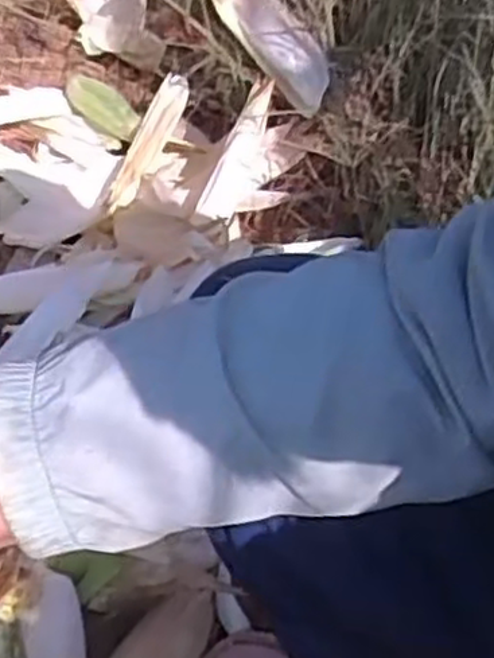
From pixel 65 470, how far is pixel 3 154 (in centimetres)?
75.5

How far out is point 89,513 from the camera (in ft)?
1.04

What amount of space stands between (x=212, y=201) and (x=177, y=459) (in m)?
0.69

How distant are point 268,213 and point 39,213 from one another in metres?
0.27

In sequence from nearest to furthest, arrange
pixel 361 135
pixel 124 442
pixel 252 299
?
pixel 124 442
pixel 252 299
pixel 361 135

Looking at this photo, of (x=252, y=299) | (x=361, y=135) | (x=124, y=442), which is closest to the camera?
(x=124, y=442)

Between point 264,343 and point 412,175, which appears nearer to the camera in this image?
point 264,343

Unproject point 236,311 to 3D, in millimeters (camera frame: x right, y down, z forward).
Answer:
(-4, -7, 338)

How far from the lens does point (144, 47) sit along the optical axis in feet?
3.88

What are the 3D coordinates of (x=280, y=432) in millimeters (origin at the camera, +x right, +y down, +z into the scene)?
(12, 37, 325)

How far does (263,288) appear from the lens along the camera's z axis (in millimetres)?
344

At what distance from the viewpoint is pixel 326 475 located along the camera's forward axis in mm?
336

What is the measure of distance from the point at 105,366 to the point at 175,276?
0.58 m

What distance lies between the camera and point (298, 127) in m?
0.96

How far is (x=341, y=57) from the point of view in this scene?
3.161ft

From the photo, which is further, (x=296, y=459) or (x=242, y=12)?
(x=242, y=12)

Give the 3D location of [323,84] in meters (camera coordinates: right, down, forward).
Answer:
(0.082, -0.262, 0.937)

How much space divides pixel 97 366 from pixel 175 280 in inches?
22.84

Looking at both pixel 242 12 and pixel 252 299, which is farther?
pixel 242 12

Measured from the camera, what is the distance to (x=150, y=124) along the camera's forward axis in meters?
1.03

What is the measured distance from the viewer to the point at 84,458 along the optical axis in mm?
309

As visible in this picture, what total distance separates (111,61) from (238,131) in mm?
382

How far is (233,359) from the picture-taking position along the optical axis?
0.33 metres
